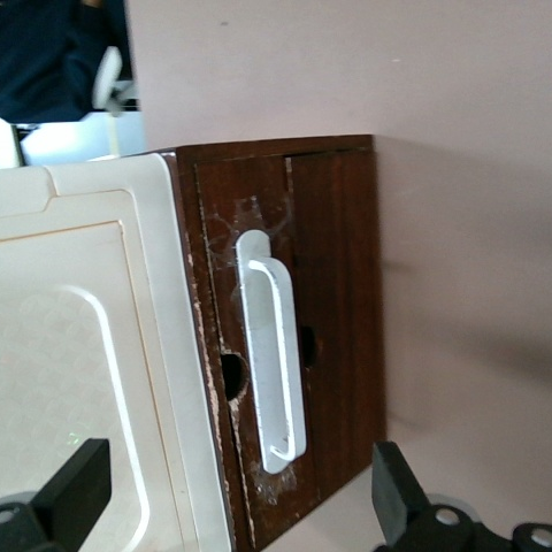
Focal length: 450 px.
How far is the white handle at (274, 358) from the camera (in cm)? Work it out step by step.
Actual size ~ 19.0 cm
Endpoints: (259, 231), (287, 464)
Size in the image = sqrt((287 - 259)**2 + (464 - 231)**2) = 235 px
Distance = focal length * actual size / size in the image = 450 * 19.0 / 235 = 36.4 cm
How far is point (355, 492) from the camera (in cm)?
57.6
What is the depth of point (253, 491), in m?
0.379
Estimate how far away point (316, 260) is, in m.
0.384
